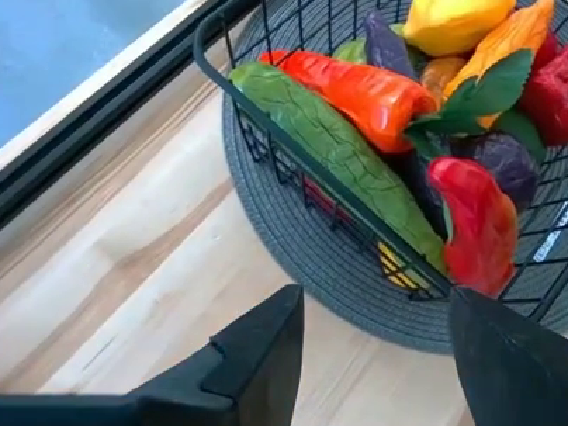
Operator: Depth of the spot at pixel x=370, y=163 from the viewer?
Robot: around 24.6 cm
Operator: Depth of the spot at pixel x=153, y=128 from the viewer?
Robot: around 35.6 cm
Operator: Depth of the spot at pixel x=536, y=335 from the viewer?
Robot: around 7.3 cm
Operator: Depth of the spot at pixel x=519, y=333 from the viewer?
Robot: around 7.4 cm
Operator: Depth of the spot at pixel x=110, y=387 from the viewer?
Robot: around 29.9 cm
